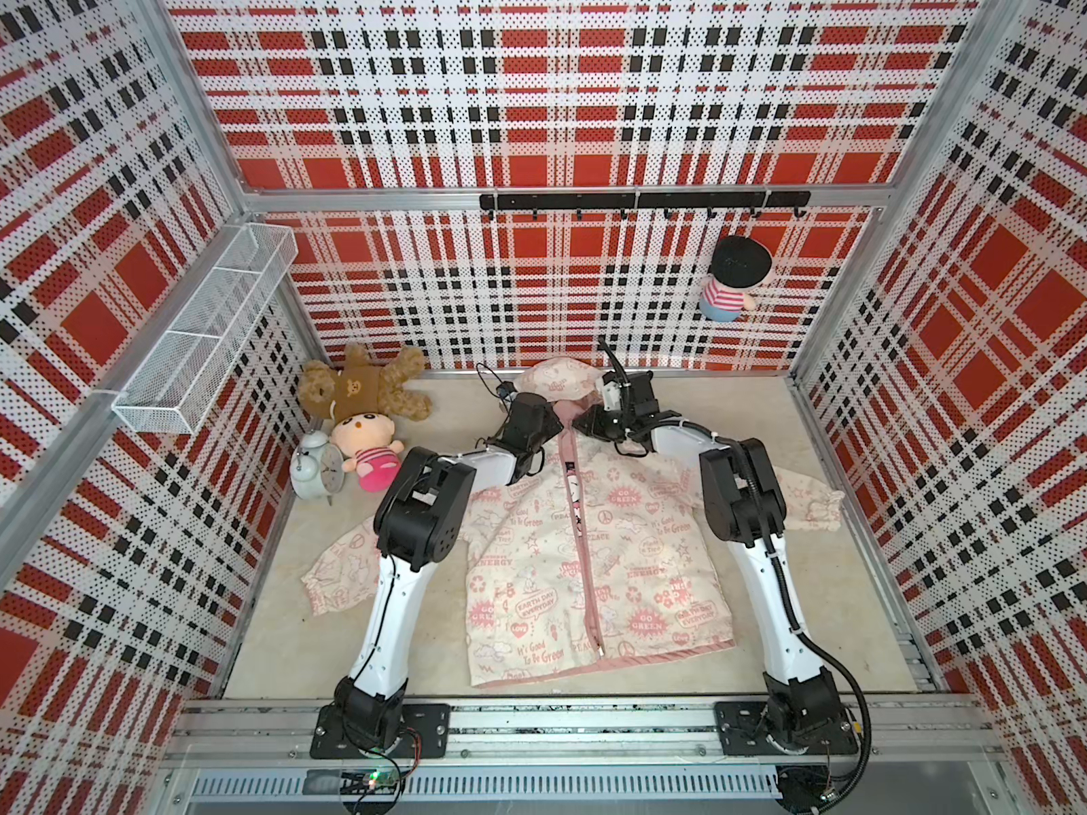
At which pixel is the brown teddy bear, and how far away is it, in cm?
(325, 391), 107.5 cm
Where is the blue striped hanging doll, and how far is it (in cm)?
(740, 263), 94.0 cm
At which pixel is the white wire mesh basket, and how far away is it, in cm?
(173, 389), 69.5 cm
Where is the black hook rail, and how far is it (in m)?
(800, 201), 0.903 m
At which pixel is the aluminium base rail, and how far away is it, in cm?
(269, 738), 76.1 cm
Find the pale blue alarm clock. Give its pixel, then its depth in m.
(316, 468), 0.930 m
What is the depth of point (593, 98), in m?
0.801
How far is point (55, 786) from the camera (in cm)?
57.3
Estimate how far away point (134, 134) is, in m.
0.698
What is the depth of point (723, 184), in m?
0.915
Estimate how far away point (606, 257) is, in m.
1.046
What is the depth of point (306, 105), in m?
0.807
